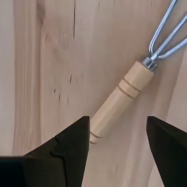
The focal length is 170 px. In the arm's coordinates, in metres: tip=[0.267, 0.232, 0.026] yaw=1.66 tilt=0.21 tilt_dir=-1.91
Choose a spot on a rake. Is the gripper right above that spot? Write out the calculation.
Rake: at (129, 91)
Going straight down, the gripper lands at: (123, 111)
Offset right in the picture ≈ 0.005 m
Offset up in the picture ≈ 0.017 m
Picture right, in the arm's axes = (cos(yaw), sin(yaw)) = (cos(1.66), sin(1.66)) = (-0.089, 0.996)
Picture up, in the arm's axes = (-sin(yaw), cos(yaw)) = (-0.996, -0.089)
Move = offset right * picture right + offset up * picture up = 0.005 * (-0.089, 0.996) + 0.017 * (-0.996, -0.089) = (-0.017, 0.003) m
Target = tip + move = (0.267, 0.232) + (-0.017, 0.003) = (0.250, 0.235) m
Length of the move = sqrt((-0.017)^2 + 0.003^2) = 0.017 m
Lined up (within 0.02 m)? 0.017 < 0.02, so yes
